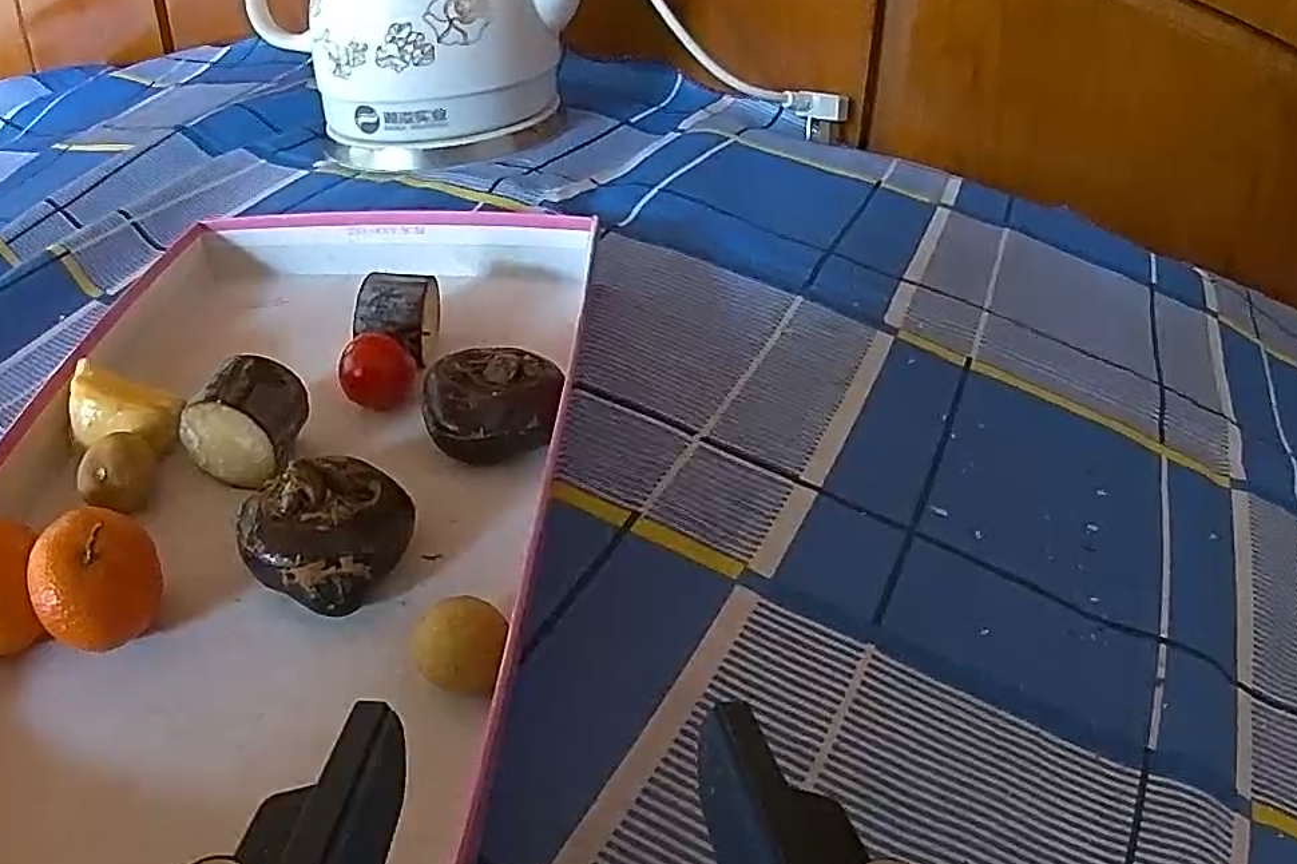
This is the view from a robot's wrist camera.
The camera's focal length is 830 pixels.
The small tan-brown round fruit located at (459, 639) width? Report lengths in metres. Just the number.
0.022

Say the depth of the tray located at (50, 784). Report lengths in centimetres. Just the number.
18.1

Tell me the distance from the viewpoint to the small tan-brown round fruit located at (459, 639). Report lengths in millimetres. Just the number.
191

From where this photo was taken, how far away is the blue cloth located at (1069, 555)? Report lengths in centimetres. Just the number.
23.9

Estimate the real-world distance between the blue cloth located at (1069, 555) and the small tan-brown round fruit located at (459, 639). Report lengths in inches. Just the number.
8.0

